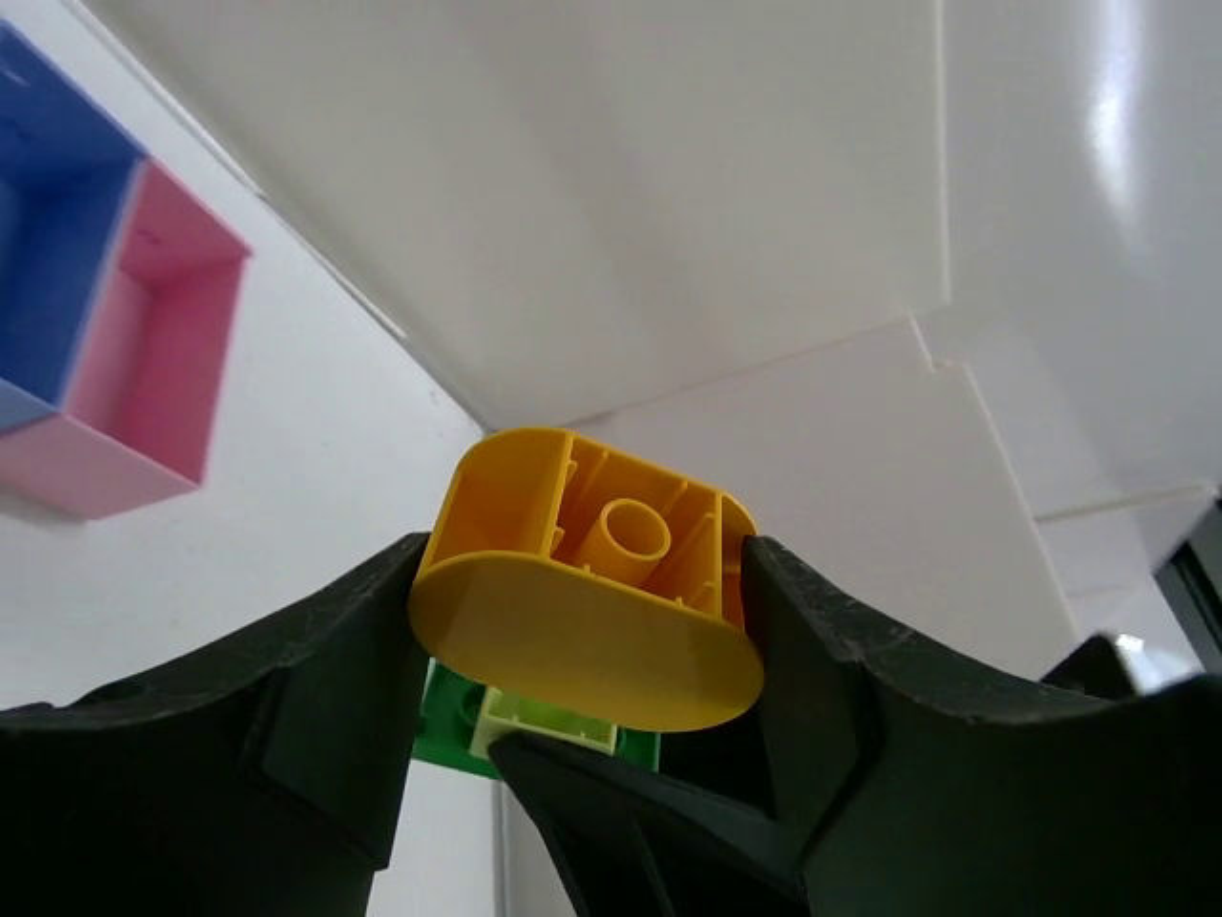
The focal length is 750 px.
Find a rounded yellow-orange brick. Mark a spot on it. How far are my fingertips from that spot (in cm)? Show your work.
Where the fingertips would meet: pixel (587, 550), depth ≈ 14.9 cm
Rounded yellow-orange brick: pixel (583, 595), depth ≈ 11.4 cm
Forward = object depth − fingertip depth = 11.4 − 14.9 = -3.5 cm
Right of the fingertips ≈ 0.1 cm
Down from the fingertips ≈ 0.3 cm
Total distance = √(forward² + right² + down²) = √((-3.5)² + 0.1² + 0.3²) = 3.5 cm
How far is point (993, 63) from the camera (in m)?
0.652
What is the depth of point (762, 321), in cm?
84.2
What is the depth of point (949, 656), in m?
0.085
